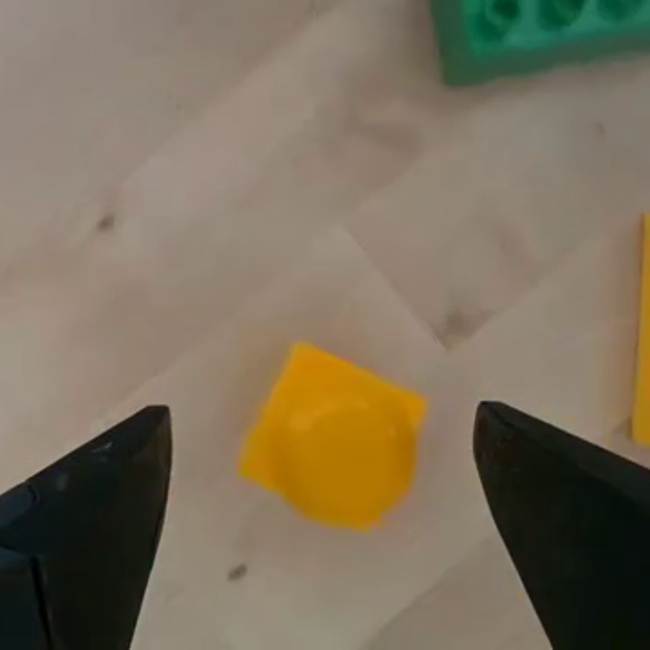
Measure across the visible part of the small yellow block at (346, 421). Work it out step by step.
Physical size ≈ 3.5 cm
Edges: (303, 513), (371, 371)
Apparent size = √((371 − 303)² + (513 − 371)²) = 157 px
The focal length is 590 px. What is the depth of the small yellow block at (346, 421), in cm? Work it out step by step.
Depth = focal length × physical size ÷ apparent size = 590 × 3.5 ÷ 157 = 13.2 cm
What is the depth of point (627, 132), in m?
0.161
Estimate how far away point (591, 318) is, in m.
0.160
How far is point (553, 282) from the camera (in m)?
0.160
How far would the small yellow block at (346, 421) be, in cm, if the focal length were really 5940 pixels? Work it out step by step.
Depth = focal length × physical size ÷ apparent size = 5940 × 3.5 ÷ 157 = 132.4 cm
